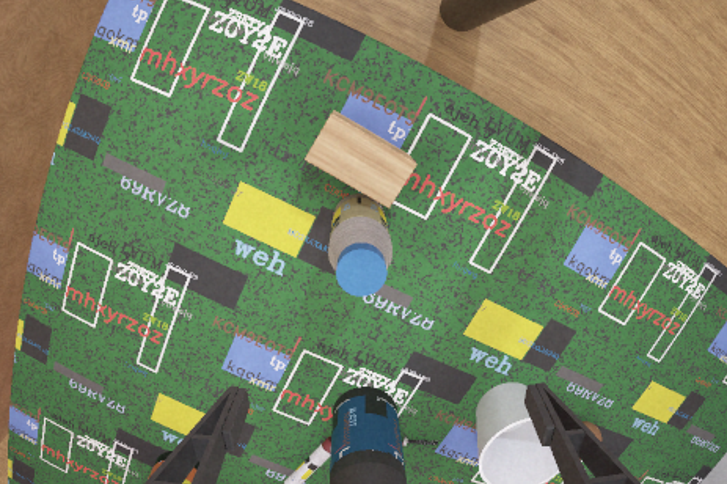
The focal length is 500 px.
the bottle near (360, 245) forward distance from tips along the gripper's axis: 7 inches
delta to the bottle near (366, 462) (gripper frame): 0 inches to the left, then 8 inches down, then 7 inches forward
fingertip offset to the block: 0 inches to the left, then 1 inch up, then 9 inches forward
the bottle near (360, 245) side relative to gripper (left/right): left
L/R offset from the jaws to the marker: 3 inches to the left
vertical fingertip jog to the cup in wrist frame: 10 inches down
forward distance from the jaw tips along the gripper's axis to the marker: 11 inches
